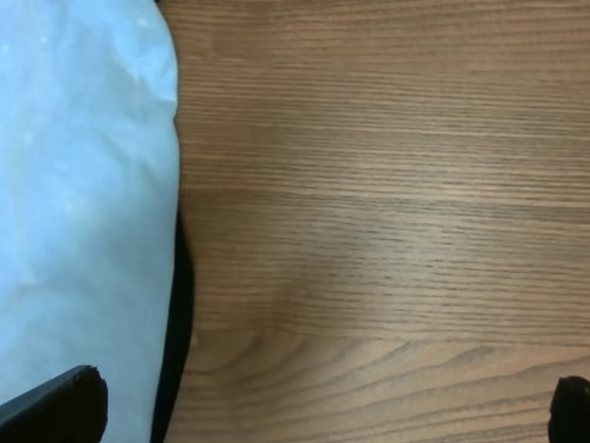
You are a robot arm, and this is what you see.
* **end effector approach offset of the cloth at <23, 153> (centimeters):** 18
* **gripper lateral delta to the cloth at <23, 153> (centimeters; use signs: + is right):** -17
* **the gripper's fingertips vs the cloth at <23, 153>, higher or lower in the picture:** lower
